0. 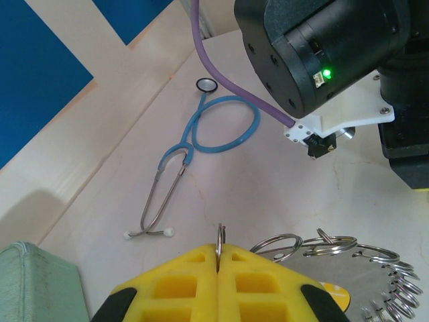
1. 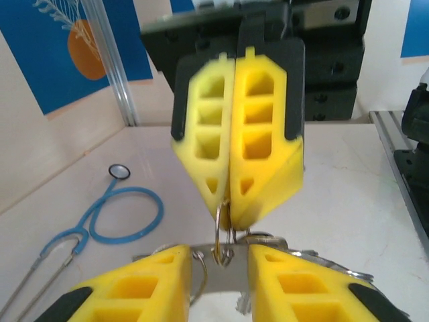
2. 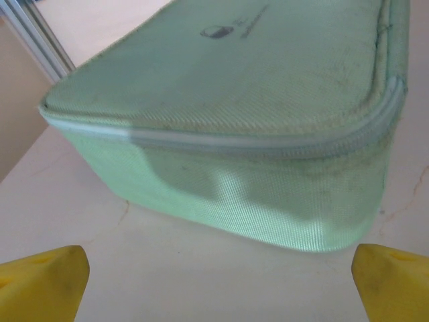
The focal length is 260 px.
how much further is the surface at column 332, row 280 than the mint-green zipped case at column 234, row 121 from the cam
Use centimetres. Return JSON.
{"value_cm": 3.0}
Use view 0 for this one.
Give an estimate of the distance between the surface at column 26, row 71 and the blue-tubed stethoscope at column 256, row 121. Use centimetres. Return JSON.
{"value_cm": 44.3}
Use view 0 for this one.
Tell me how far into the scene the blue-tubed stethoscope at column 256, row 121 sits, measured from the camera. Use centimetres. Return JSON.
{"value_cm": 41.0}
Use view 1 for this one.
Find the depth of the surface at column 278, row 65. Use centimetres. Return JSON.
{"value_cm": 9.5}
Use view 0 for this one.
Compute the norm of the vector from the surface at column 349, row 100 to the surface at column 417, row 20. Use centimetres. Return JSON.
{"value_cm": 8.2}
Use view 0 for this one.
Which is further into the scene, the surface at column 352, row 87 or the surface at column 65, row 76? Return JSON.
{"value": "surface at column 65, row 76"}
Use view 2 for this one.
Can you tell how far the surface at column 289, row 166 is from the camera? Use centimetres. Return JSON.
{"value_cm": 10.4}
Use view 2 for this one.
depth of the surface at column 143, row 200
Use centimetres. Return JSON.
{"value_cm": 20.0}
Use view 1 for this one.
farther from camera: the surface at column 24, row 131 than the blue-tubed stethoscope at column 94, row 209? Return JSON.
{"value": true}
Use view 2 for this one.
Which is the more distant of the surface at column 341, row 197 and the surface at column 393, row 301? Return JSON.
{"value": "surface at column 341, row 197"}
